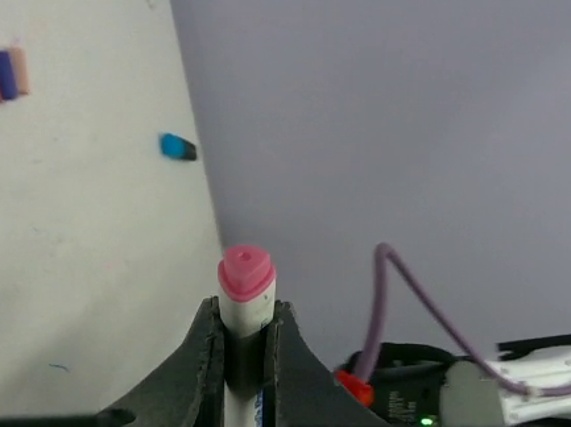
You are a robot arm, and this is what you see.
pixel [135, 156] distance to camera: 51.7cm
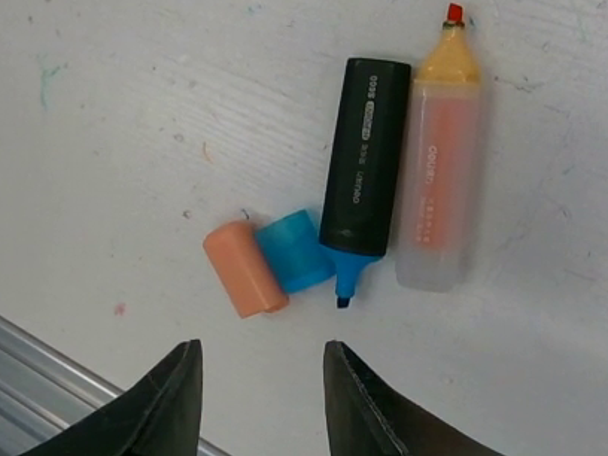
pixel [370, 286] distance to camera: 24.7cm
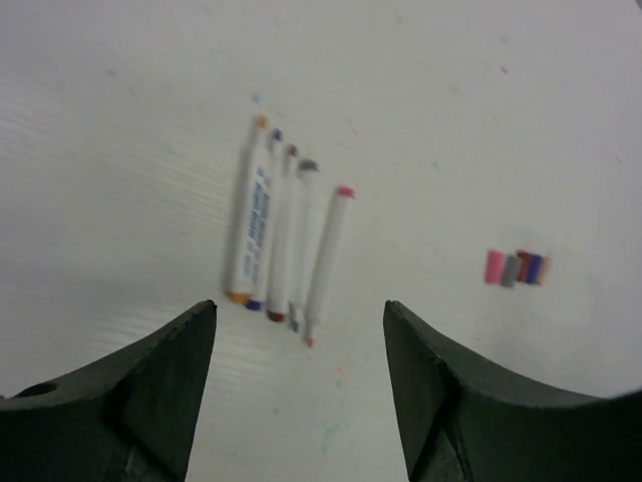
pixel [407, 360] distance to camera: 11.2cm
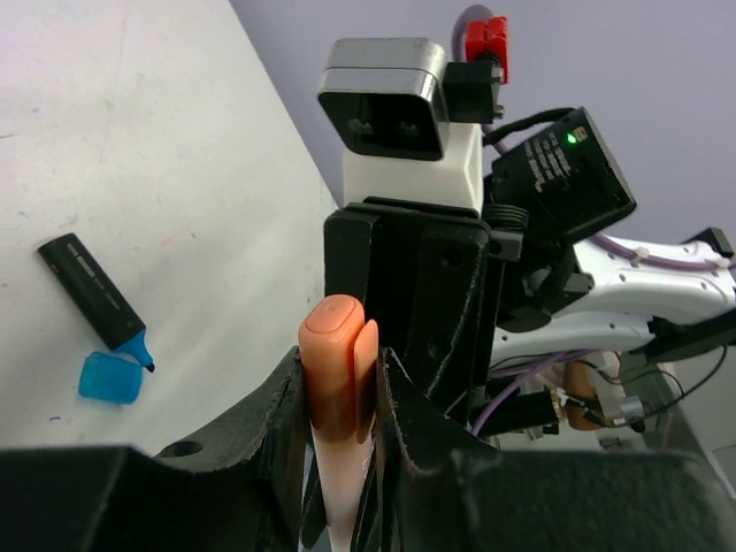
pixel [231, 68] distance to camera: 52.2cm
